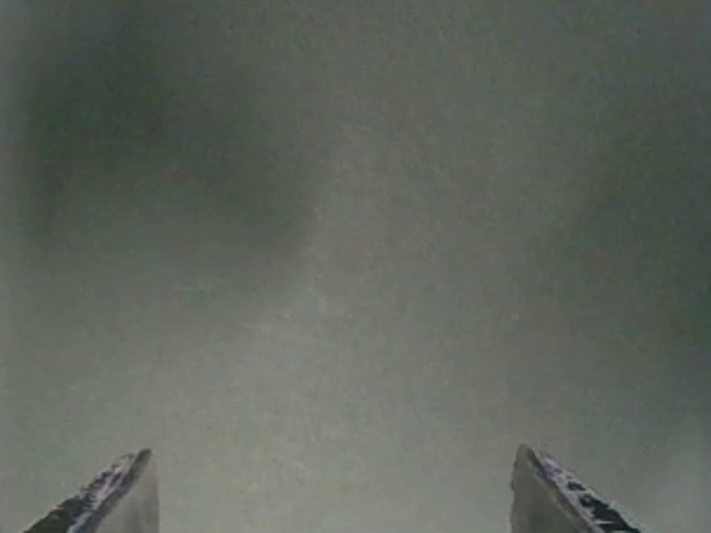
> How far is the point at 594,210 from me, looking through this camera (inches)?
The depth is 8.7 inches.
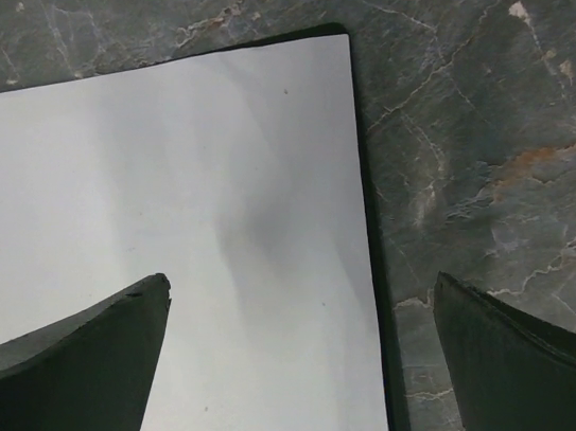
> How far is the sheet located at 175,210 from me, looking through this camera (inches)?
The depth is 7.4 inches.
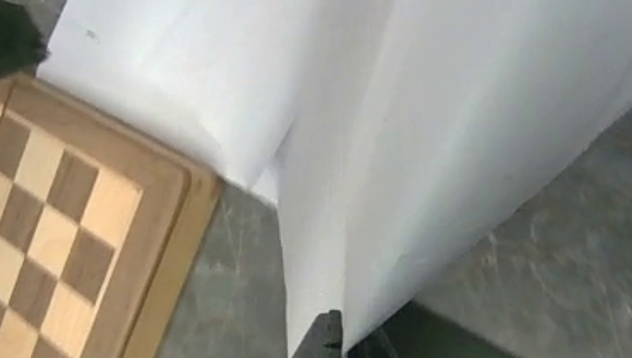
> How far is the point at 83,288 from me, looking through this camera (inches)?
The depth is 14.6 inches.
